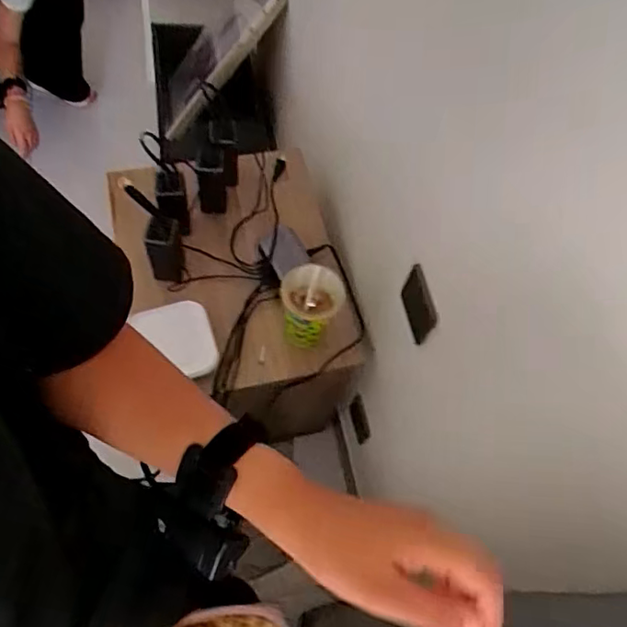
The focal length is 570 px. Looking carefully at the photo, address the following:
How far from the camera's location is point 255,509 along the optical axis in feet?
1.116

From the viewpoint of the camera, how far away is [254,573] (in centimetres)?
124.0

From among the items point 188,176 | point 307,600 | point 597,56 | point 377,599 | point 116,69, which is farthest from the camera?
point 116,69

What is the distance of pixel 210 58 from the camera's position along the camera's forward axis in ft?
5.026

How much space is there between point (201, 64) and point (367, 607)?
1528mm

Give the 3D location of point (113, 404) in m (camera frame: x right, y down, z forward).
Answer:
(-0.124, 0.056, 0.353)

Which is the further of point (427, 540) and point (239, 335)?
point (239, 335)

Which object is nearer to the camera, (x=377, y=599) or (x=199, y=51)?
(x=377, y=599)

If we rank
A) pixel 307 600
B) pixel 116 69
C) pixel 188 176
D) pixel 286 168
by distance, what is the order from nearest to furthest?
pixel 188 176, pixel 286 168, pixel 307 600, pixel 116 69

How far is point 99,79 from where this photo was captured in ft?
4.896

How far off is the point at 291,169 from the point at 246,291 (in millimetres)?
264

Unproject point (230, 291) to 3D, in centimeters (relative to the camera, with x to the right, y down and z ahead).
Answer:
(-14.6, -3.8, 99.6)

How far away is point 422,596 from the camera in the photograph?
0.312 m

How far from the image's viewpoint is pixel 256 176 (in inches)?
41.16

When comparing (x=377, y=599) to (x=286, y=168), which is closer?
(x=377, y=599)

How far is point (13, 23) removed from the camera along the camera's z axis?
1329 mm

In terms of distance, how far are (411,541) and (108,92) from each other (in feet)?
4.926

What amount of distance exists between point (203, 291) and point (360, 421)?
425 mm

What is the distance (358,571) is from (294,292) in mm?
596

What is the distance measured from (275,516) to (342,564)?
46mm

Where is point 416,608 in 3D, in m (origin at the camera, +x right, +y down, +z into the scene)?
(0.055, 0.159, 0.311)

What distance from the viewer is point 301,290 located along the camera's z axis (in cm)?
88.0

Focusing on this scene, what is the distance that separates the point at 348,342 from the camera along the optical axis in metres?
0.976
